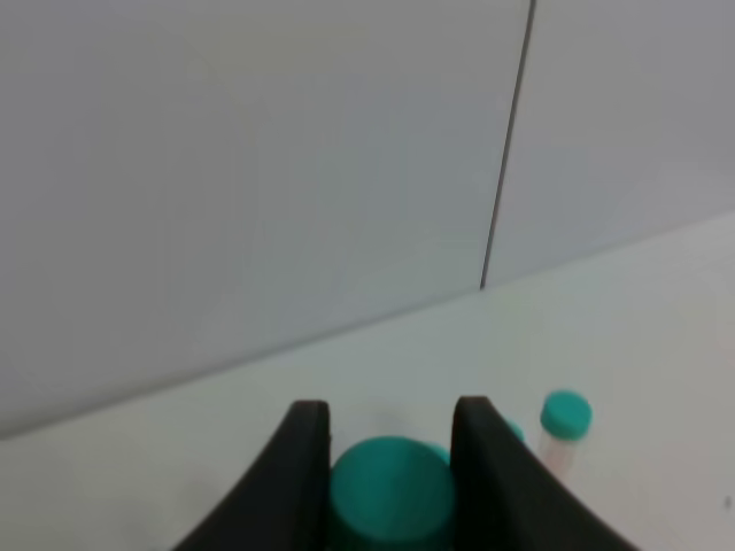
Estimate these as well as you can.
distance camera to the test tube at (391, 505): 10.6 centimetres
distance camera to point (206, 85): 35.1 centimetres
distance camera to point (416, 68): 40.5 centimetres
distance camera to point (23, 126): 32.2 centimetres
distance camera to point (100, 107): 33.3 centimetres
